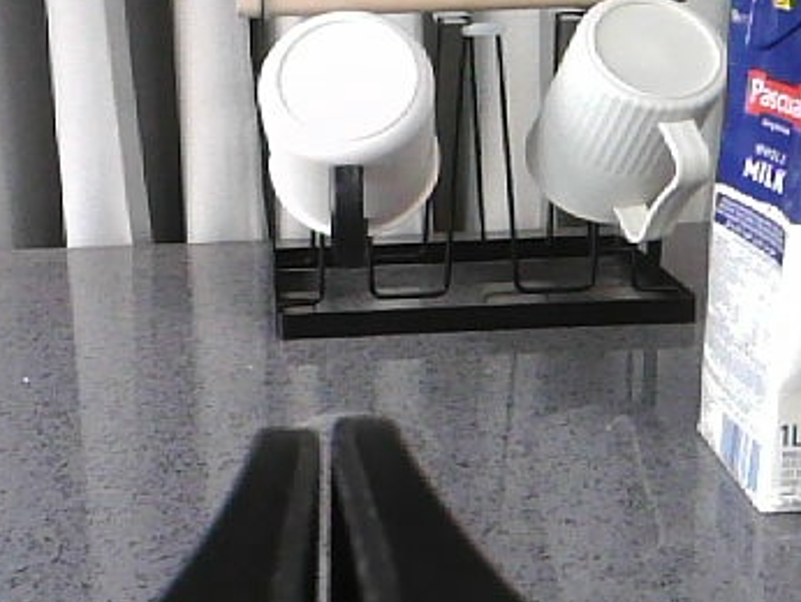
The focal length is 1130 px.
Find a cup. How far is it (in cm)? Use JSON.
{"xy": [614, 149], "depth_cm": 55.7}
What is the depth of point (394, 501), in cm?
9.3
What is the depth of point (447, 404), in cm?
51.0
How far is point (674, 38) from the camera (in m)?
0.55
